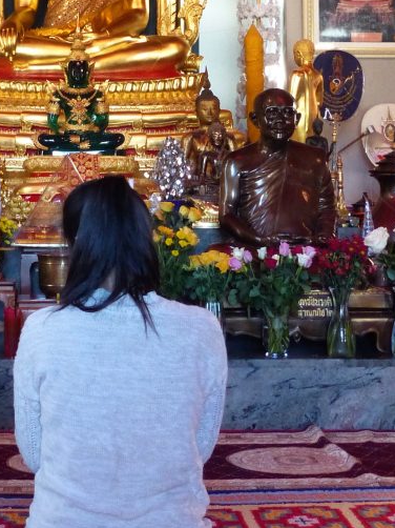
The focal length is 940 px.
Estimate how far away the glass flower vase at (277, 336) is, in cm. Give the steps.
Opposite edges: (276, 314), (276, 358)
True size ≈ 17.7 cm
Size in pixels = 358 − 314 = 44 px
Distance = focal length × true size ÷ size in pixels = 940 × 17.7 ÷ 44 = 378.1 cm
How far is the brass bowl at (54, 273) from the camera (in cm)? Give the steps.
Opposite edges: (52, 252), (52, 299)
True size ≈ 20.6 cm
Size in pixels = 299 − 252 = 47 px
Distance = focal length × true size ÷ size in pixels = 940 × 20.6 ÷ 47 = 412.0 cm
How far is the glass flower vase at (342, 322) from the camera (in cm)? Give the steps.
Opposite edges: (341, 287), (341, 358)
True size ≈ 28.9 cm
Size in pixels = 358 − 287 = 71 px
Distance = focal length × true size ÷ size in pixels = 940 × 28.9 ÷ 71 = 382.6 cm
